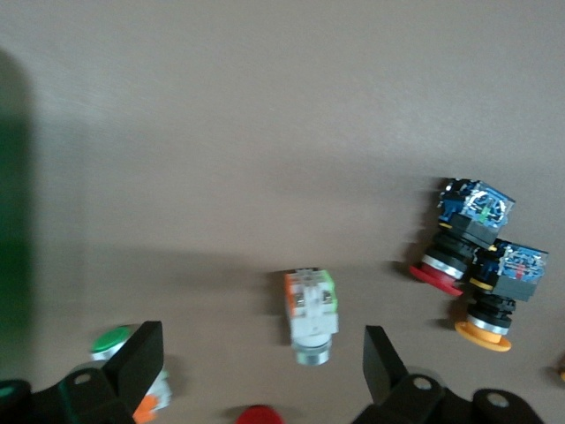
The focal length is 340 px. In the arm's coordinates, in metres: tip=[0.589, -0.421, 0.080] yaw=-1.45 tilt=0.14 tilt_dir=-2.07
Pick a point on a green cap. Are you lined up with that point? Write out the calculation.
Green cap: pixel (118, 335)
Where the gripper would land: (257, 280)
Gap right in the image ≈ -0.098 m
Gap up in the image ≈ -0.031 m
Image right, in the arm's axes = (cos(yaw), sin(yaw)) = (cos(-1.45), sin(-1.45)) = (0.121, -0.993)
Image up, in the arm's axes = (-sin(yaw), cos(yaw)) = (0.993, 0.121)
Move = gap right × image right + gap up × image up = -0.098 × (0.121, -0.993) + (-0.031) × (0.993, 0.121) = (-0.043, 0.094) m
Target = tip + move = (0.589, -0.421) + (-0.043, 0.094) = (0.546, -0.327) m
Length of the move = √((-0.043)² + 0.094²) = 0.103 m
Lined up (within 0.02 m)? 0.103 ≥ 0.02, so no
